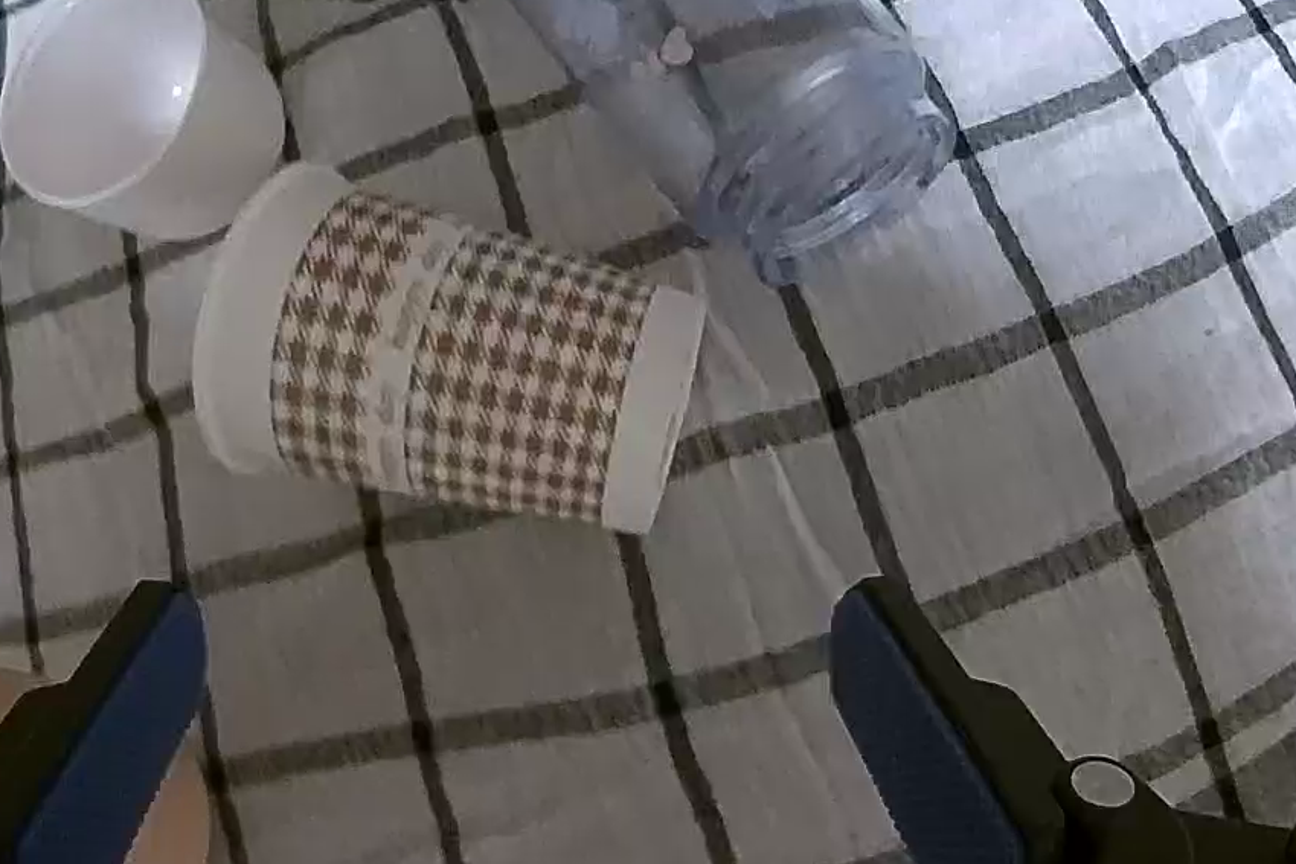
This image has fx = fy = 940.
Prompt: In which direction, leftward or rightward from the camera, would a sideways sweep of the white cup at pixel (x=137, y=101) bring it into contact with the houndstooth paper cup at pixel (x=458, y=360)?
Response: rightward

Prompt: To have a horizontal scan of the image reach the houndstooth paper cup at pixel (x=458, y=360) only after the white cup at pixel (x=137, y=101), should it begin at the right or left edge?
Response: left

